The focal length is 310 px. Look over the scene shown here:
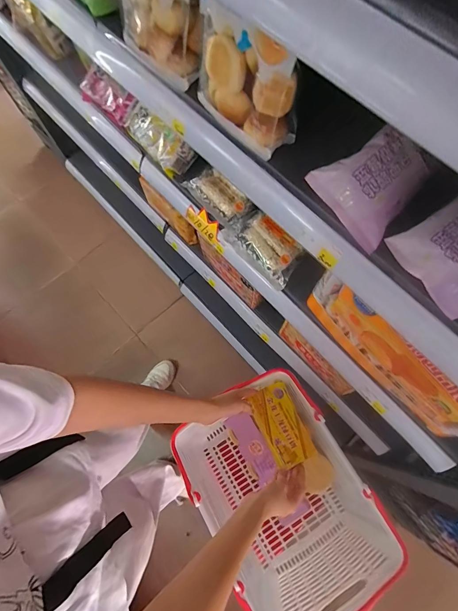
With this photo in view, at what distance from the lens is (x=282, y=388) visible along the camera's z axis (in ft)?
2.288

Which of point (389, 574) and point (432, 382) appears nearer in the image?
point (432, 382)

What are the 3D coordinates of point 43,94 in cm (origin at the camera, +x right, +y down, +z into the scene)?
(-62.5, -71.0, 110.9)

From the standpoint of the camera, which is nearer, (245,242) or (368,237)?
(368,237)

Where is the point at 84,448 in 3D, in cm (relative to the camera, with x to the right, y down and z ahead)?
(-26.4, 26.4, 57.0)

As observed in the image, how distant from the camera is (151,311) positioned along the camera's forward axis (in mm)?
1373

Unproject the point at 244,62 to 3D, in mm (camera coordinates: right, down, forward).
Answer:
(18, -272, 363)

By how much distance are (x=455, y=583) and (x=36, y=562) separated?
1418 mm

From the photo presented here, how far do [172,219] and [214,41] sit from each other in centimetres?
55.4

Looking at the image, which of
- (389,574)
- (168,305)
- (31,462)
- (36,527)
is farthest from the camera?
(168,305)

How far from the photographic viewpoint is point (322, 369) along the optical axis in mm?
740

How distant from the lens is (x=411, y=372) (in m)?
0.437

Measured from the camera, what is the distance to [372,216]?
1.161 feet

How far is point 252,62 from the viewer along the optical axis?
0.355m

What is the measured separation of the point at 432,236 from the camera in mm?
321

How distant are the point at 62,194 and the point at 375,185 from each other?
5.099ft

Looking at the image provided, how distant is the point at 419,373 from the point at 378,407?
169 mm

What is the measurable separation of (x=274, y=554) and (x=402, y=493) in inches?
16.04

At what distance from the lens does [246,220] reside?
2.076ft

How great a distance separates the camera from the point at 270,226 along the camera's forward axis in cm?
61.3

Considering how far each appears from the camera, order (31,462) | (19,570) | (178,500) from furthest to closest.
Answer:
(178,500) > (31,462) > (19,570)

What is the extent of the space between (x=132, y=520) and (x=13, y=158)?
5.347ft

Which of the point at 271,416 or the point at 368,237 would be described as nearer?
the point at 368,237
